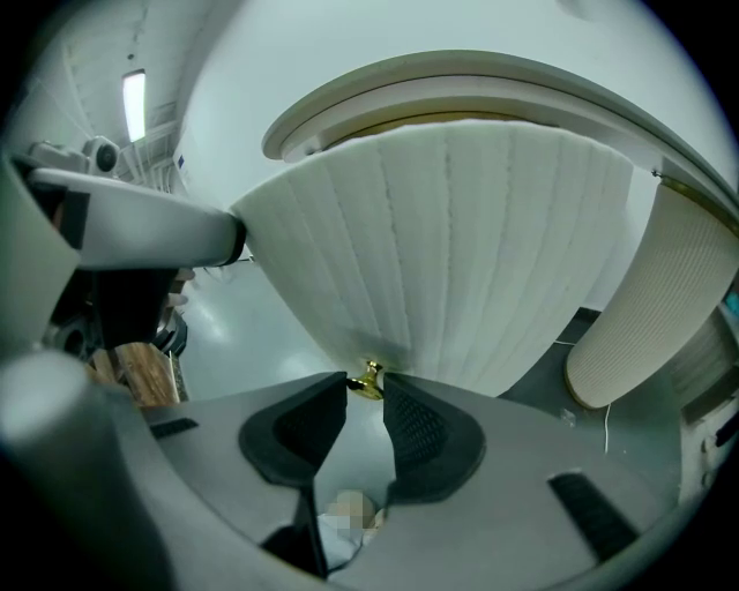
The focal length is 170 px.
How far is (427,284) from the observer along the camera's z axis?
8.1cm

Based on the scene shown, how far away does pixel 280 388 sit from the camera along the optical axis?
76 millimetres

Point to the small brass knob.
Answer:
[370, 379]
